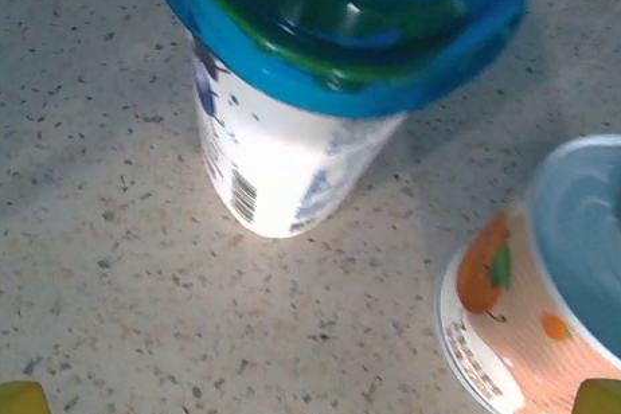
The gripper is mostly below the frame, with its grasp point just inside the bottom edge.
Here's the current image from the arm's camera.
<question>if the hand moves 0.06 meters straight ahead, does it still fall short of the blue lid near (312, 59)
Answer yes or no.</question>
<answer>no</answer>
